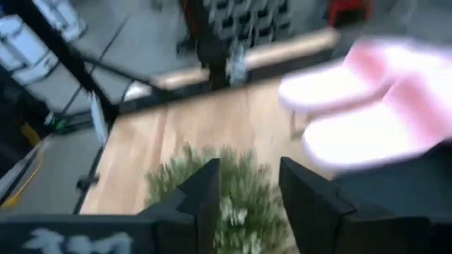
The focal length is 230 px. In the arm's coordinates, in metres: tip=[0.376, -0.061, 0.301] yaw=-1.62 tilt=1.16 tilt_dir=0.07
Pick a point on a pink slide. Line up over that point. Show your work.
Pink slide: pixel (386, 130)
Going straight down, the gripper lands: below the image
Gap right in the image ≈ 0.135 m
Gap up in the image ≈ 0.111 m
Image right, in the arm's axes = (cos(yaw), sin(yaw)) = (cos(-1.62), sin(-1.62)) = (-0.049, -0.999)
Image up, in the arm's axes = (-sin(yaw), cos(yaw)) = (0.999, -0.049)
Move = gap right · image right + gap up · image up = 0.135 · (-0.049, -0.999) + 0.111 · (0.999, -0.049) = (0.104, -0.140) m
Target = tip + move = (0.376, -0.061) + (0.104, -0.140) = (0.480, -0.201) m
Distance to move = √(0.104² + (-0.140)²) = 0.174 m
Lined up already (within 0.02 m)? 0.174 ≥ 0.02, so no
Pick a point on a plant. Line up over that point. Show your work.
Plant: pixel (251, 224)
Going straight down, the gripper lands: below the image
Gap right in the image ≈ -0.022 m
Gap up in the image ≈ 0.028 m
Image right, in the arm's axes = (cos(yaw), sin(yaw)) = (cos(-1.62), sin(-1.62)) = (-0.049, -0.999)
Image up, in the arm's axes = (-sin(yaw), cos(yaw)) = (0.999, -0.049)
Move = gap right · image right + gap up · image up = -0.022 · (-0.049, -0.999) + 0.028 · (0.999, -0.049) = (0.029, 0.021) m
Target = tip + move = (0.376, -0.061) + (0.029, 0.021) = (0.405, -0.040) m
Distance to move = √(0.029² + 0.021²) = 0.036 m
Lined up already (within 0.02 m)? 0.036 ≥ 0.02, so no
